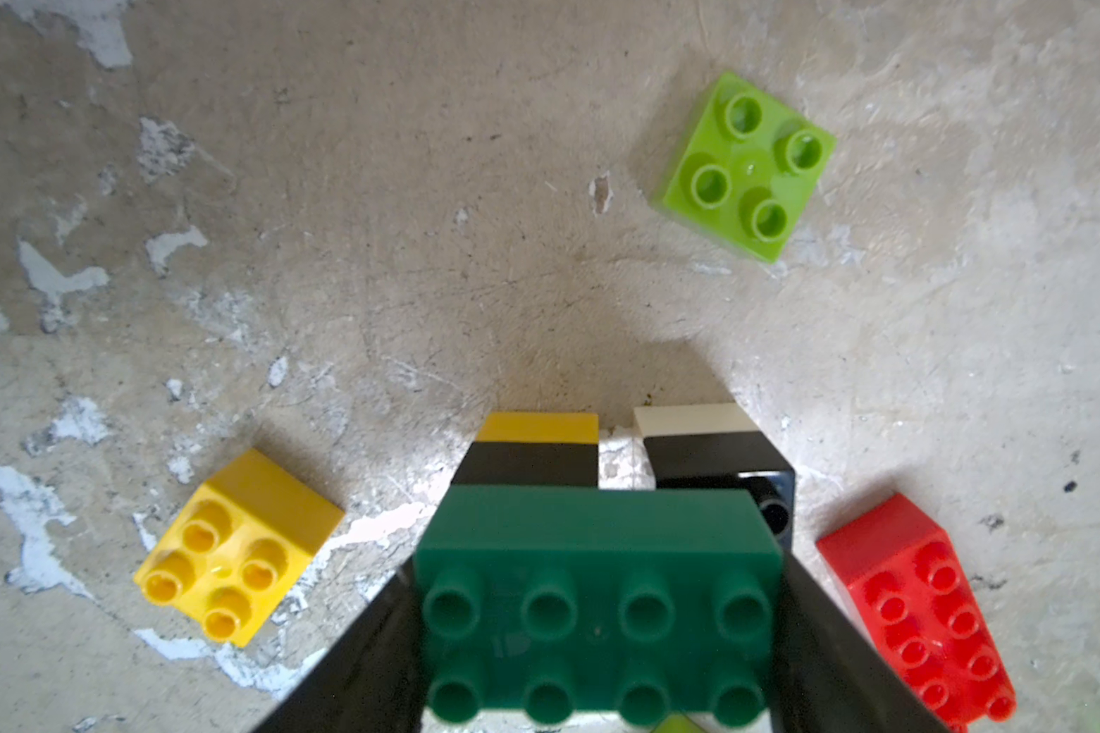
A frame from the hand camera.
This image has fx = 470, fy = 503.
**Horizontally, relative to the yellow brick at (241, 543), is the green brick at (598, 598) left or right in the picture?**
right

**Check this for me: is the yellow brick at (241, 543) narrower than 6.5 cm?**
yes

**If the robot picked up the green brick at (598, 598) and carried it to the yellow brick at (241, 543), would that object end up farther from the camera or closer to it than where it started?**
farther

